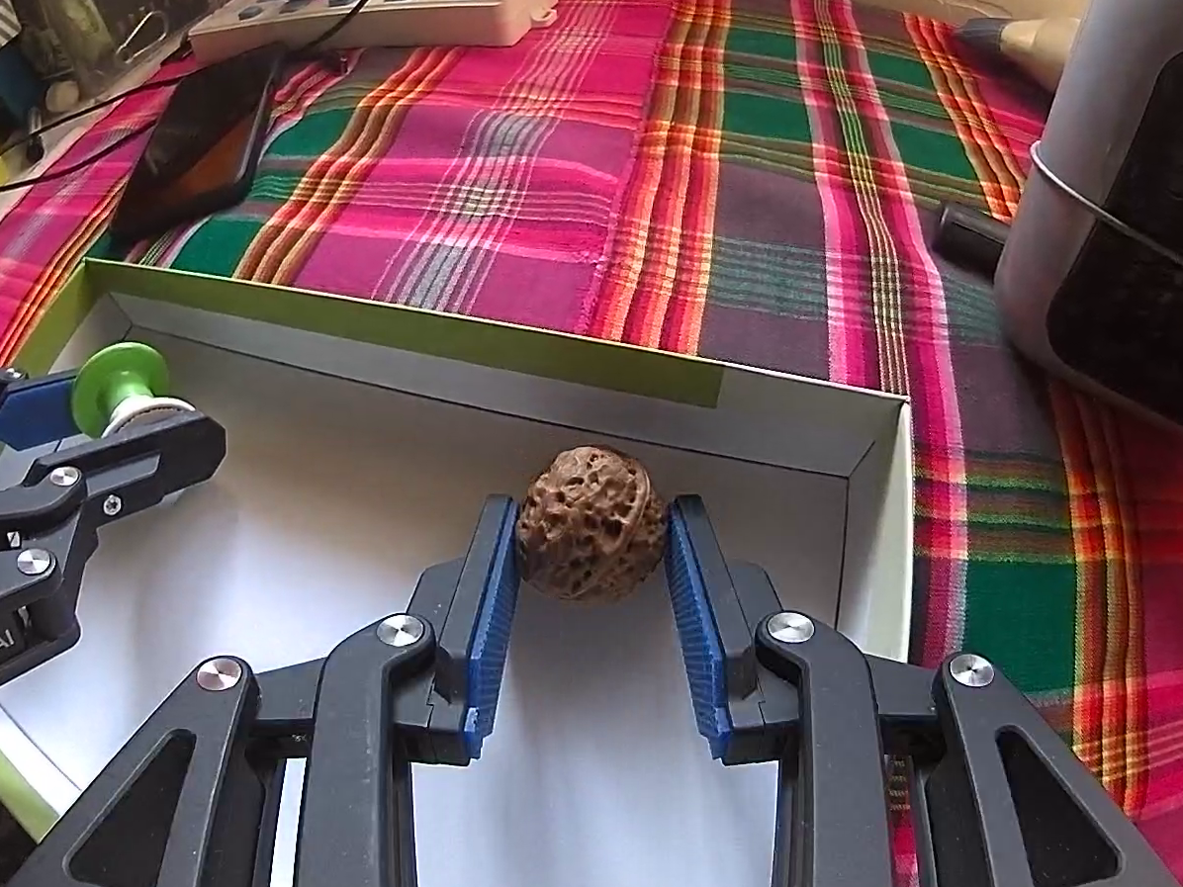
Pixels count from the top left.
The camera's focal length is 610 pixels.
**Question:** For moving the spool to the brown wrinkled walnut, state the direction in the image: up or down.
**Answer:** down

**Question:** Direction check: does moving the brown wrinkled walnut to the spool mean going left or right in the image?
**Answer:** left

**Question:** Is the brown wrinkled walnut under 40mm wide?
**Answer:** yep

